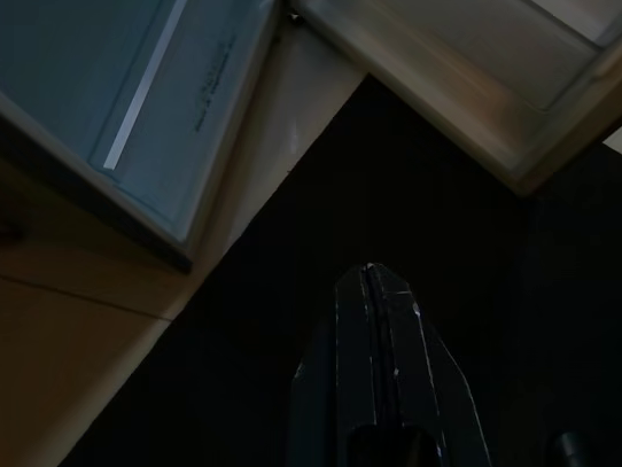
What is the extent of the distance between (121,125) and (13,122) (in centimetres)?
16.4

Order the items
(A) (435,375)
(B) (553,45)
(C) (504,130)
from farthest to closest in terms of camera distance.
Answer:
1. (C) (504,130)
2. (B) (553,45)
3. (A) (435,375)

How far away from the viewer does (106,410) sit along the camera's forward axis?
71.3 centimetres

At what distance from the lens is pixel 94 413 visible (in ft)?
2.343

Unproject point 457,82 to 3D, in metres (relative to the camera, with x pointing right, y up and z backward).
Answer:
(0.212, 0.218, -0.646)

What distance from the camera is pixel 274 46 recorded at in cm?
84.7

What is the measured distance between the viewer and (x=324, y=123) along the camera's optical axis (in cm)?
80.5

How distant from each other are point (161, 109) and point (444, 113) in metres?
0.418

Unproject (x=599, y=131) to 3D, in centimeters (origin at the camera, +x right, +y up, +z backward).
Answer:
(32.8, 11.6, -49.8)

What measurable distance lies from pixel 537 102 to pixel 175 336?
0.598m

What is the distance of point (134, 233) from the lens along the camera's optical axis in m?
0.523

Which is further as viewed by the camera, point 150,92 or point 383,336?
point 150,92

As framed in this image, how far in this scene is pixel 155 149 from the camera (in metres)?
0.547

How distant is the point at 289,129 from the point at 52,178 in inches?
19.17

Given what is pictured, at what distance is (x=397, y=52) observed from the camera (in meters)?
0.706

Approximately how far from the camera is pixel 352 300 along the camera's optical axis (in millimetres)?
86

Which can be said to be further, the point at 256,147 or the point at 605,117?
the point at 256,147
